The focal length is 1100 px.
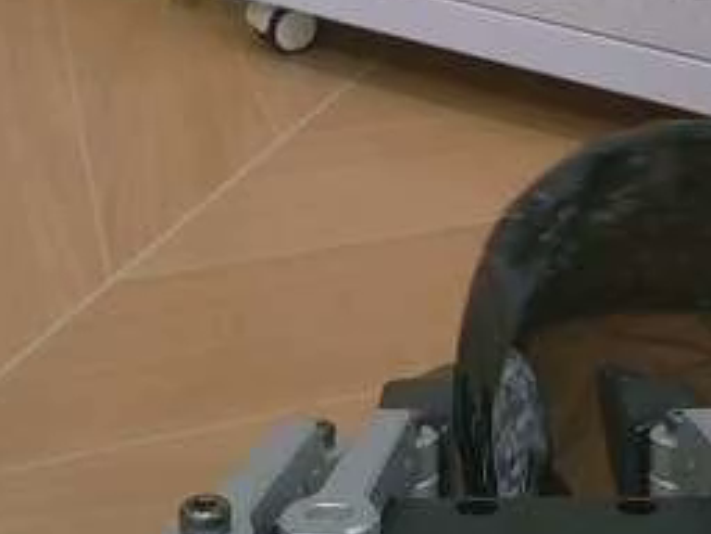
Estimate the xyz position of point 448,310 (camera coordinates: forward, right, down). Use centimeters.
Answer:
(66.8, 5.7, 2.6)

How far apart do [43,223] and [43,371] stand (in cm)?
13.8

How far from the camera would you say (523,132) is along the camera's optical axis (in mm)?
840

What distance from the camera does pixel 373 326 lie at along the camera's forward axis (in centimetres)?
65.1

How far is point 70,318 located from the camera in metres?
0.649

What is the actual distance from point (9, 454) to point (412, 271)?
0.845 ft

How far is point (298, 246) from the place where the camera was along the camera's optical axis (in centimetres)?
71.1

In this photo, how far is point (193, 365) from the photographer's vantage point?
0.620 m

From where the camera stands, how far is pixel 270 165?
2.578 feet

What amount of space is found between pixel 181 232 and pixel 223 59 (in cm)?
24.2

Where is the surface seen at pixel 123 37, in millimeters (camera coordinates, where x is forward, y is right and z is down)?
(932, -194, -194)

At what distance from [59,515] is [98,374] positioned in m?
0.094

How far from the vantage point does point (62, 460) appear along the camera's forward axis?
0.566 metres

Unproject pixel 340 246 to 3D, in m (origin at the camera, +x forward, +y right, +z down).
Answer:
(0.713, -0.009, -0.014)

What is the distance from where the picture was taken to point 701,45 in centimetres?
74.7

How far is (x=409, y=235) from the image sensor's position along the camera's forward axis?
0.728m
